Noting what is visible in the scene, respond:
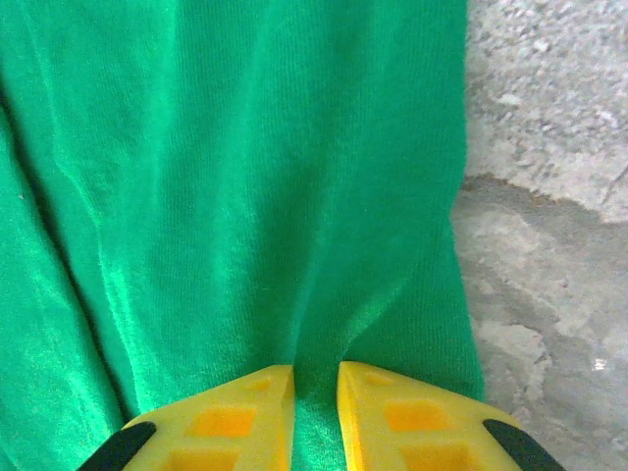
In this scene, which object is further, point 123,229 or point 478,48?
point 123,229

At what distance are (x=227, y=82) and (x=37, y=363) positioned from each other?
4.66 inches

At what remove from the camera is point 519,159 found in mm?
70

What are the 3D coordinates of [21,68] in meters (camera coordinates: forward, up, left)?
(0.117, 0.052, 0.091)

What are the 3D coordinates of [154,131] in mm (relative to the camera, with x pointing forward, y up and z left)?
(100, 27, 42)

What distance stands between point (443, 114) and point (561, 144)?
0.021m

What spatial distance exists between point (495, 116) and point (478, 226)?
0.021m

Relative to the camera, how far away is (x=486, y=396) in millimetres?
82

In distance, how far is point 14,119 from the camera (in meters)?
0.123

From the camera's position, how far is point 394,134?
77mm

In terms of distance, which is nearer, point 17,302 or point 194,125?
point 194,125

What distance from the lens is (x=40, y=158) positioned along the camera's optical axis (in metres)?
0.123

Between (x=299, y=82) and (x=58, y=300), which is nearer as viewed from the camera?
(x=299, y=82)

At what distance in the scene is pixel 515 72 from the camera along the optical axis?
0.222 feet

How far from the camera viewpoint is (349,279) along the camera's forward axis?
0.280 ft

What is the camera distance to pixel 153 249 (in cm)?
10.0

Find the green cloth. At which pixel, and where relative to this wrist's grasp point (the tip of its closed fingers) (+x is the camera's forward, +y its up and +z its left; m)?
(245,177), offset (-0.007, 0.049, 0.017)

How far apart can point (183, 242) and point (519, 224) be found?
0.253 ft
